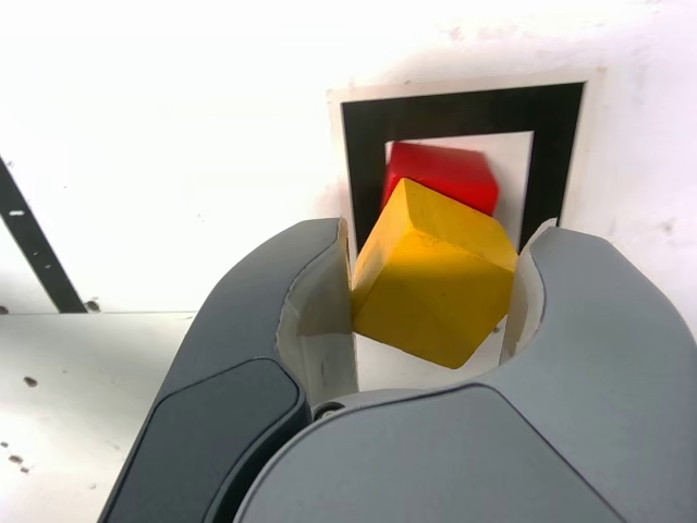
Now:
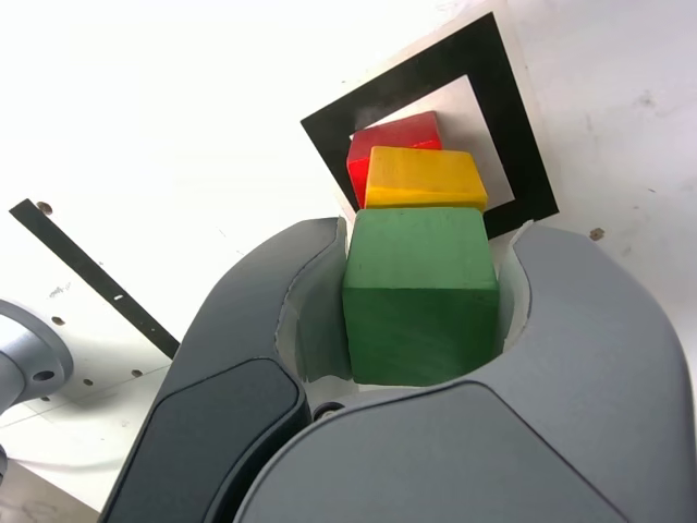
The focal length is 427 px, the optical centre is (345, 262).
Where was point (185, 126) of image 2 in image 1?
[203, 48]
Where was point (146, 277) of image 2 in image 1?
[67, 202]
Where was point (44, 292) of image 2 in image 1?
out of view
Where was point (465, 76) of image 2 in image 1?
[530, 133]
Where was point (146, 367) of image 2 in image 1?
[18, 307]
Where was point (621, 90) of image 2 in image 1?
[653, 208]
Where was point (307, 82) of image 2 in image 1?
[370, 64]
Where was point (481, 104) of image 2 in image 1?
[532, 166]
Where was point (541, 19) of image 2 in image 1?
[624, 111]
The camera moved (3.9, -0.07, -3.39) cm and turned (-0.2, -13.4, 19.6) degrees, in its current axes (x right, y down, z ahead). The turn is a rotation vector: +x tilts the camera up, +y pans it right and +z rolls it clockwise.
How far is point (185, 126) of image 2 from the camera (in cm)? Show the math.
Match in image 1: (203, 48)
Lens distortion: small
Without the rotation = (203, 48) rotated by (0.2, 13.4, -19.6) degrees = (247, 100)
Disparity in x = 247 − 185 = 62 px
Pixels from centre = 247 − 345 = -98 px
Depth = (focal length × move right − pixels from centre × move ahead) ÷ disparity = (427 × 3.9 − (-98) × (-3.39)) ÷ 62 = (1665.3 − 332.22) ÷ 62 = 1333.08 ÷ 62 = 21.5 cm
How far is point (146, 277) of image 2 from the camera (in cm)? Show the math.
Match in image 1: (67, 202)
Lens distortion: small
Without the rotation = (67, 202) rotated by (0.2, 13.4, -19.6) degrees = (187, 278)
Disparity in x = 187 − 146 = 41 px
Pixels from centre = 187 − 345 = -158 px
Depth = (focal length × move right − pixels from centre × move ahead) ÷ disparity = (427 × 3.9 − (-158) × (-3.39)) ÷ 41 = (1665.3 − 535.62) ÷ 41 = 1129.68 ÷ 41 = 27.6 cm
